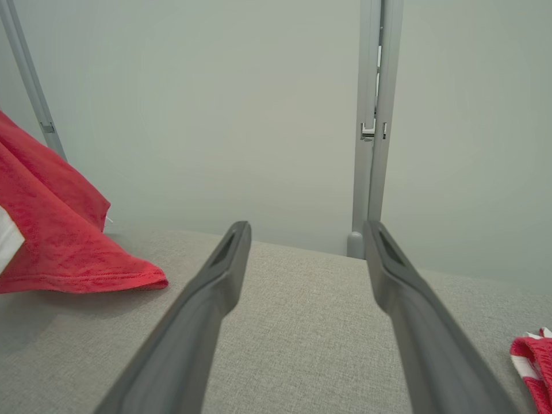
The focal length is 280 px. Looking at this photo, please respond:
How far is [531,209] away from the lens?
525mm

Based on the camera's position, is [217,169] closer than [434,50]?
No

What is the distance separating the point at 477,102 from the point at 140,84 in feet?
2.52

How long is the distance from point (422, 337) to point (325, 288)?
0.28 m

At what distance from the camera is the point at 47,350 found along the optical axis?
274mm

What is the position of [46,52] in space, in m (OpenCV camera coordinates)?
(-0.644, -0.434, 0.805)

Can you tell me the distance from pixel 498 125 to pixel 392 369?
0.51 m

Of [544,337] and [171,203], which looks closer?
[544,337]

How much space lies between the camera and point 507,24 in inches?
16.87

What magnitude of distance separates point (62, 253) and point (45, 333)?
0.08 meters

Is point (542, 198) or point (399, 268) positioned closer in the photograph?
point (399, 268)

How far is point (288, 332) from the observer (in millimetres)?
270

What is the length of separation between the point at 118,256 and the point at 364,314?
0.872 feet

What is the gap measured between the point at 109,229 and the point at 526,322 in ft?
1.98

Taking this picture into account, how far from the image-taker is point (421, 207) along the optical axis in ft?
2.00

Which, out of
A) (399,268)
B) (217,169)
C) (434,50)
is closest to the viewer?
(399,268)

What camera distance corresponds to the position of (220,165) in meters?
0.75

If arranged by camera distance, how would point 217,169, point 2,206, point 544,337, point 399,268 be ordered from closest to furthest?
point 399,268
point 544,337
point 2,206
point 217,169

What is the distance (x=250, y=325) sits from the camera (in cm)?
28.2

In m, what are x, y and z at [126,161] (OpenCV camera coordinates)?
(-0.443, -0.134, 0.865)

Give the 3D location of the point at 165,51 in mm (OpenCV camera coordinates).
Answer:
(-257, -364, 670)

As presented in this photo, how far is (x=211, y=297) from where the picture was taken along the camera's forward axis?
2.99 inches

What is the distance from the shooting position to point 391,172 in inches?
23.73
